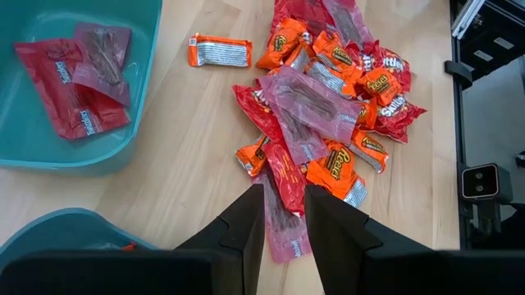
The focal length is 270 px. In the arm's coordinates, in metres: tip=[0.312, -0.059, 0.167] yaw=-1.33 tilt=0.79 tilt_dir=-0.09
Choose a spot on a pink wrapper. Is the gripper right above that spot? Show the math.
Pink wrapper: at (294, 91)
Spot straight below the gripper: (221, 232)
Offset right in the picture ~ 0.070 m
Offset up in the picture ~ 0.159 m
Picture right, in the arm's axes = (cos(yaw), sin(yaw)) = (cos(-1.33), sin(-1.33)) = (0.238, -0.971)
Picture up, in the arm's axes = (-sin(yaw), cos(yaw)) = (0.971, 0.238)
Move = offset right * picture right + offset up * picture up = 0.070 * (0.238, -0.971) + 0.159 * (0.971, 0.238) = (0.171, -0.030) m
New position = tip + move = (0.312, -0.059) + (0.171, -0.030) = (0.483, -0.089) m
Distance to move = sqrt(0.171**2 + (-0.030)**2) = 0.174 m
Lined up (within 0.02 m)? 0.174 >= 0.02, so no
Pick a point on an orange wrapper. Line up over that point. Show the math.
Orange wrapper: at (214, 50)
Spot straight below the gripper: (221, 232)
Offset right in the picture ~ -0.025 m
Offset up in the picture ~ 0.204 m
Picture right, in the arm's axes = (cos(yaw), sin(yaw)) = (cos(-1.33), sin(-1.33)) = (0.238, -0.971)
Picture up, in the arm's axes = (-sin(yaw), cos(yaw)) = (0.971, 0.238)
Move = offset right * picture right + offset up * picture up = -0.025 * (0.238, -0.971) + 0.204 * (0.971, 0.238) = (0.192, 0.073) m
New position = tip + move = (0.312, -0.059) + (0.192, 0.073) = (0.504, 0.014) m
Distance to move = sqrt(0.192**2 + 0.073**2) = 0.205 m
Lined up to begin with (within 0.02 m)? 0.205 >= 0.02, so no
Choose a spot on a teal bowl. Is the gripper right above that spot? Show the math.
Teal bowl: at (35, 20)
Spot straight below the gripper: (221, 232)
Offset right in the picture ~ -0.205 m
Offset up in the picture ~ 0.201 m
Picture right, in the arm's axes = (cos(yaw), sin(yaw)) = (cos(-1.33), sin(-1.33)) = (0.238, -0.971)
Picture up, in the arm's axes = (-sin(yaw), cos(yaw)) = (0.971, 0.238)
Move = offset right * picture right + offset up * picture up = -0.205 * (0.238, -0.971) + 0.201 * (0.971, 0.238) = (0.146, 0.247) m
New position = tip + move = (0.312, -0.059) + (0.146, 0.247) = (0.458, 0.188) m
Distance to move = sqrt(0.146**2 + 0.247**2) = 0.287 m
Lined up (within 0.02 m)? 0.287 >= 0.02, so no
